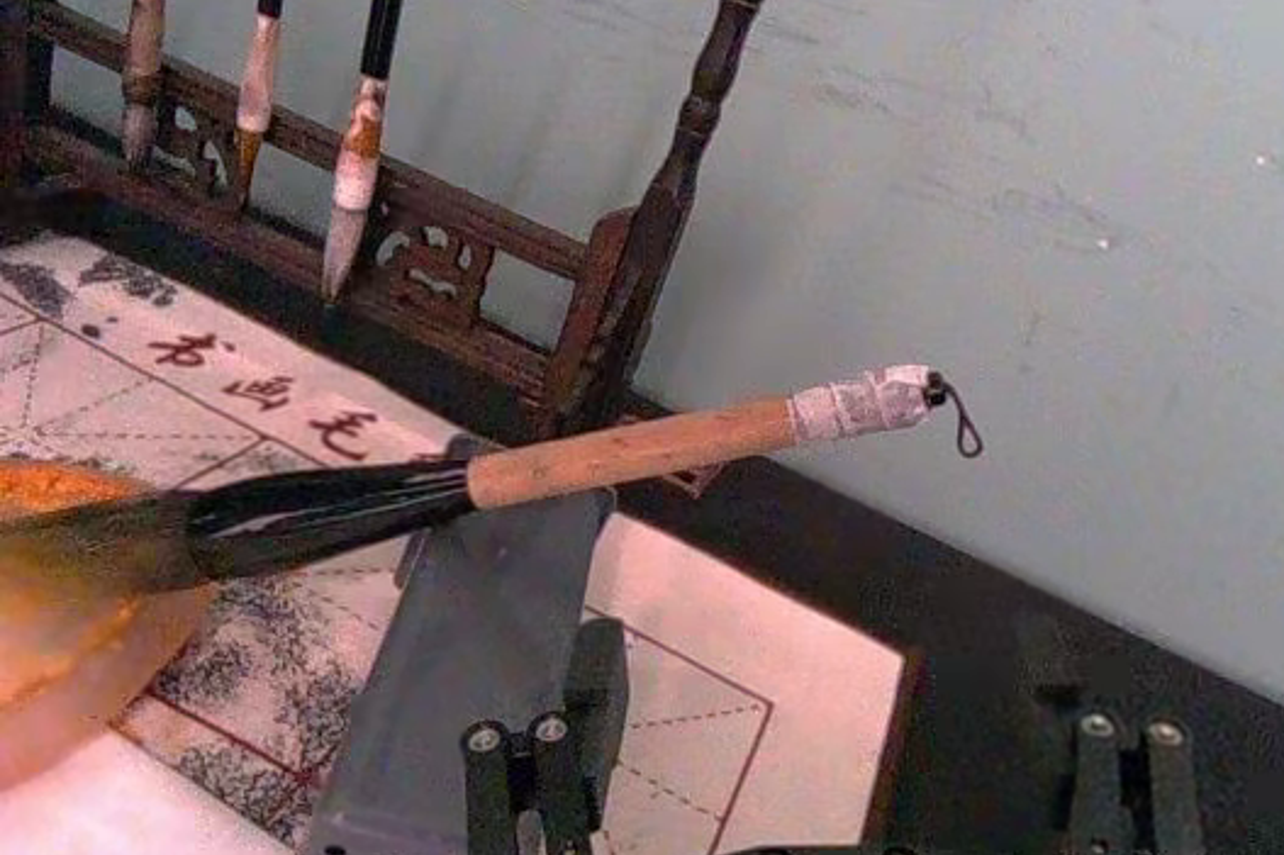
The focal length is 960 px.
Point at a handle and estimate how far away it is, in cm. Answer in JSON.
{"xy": [885, 398], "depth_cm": 22.0}
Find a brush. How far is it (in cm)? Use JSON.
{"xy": [176, 539], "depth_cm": 22.8}
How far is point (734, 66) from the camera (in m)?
0.28
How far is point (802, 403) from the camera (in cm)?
22.4
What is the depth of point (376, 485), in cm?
23.9
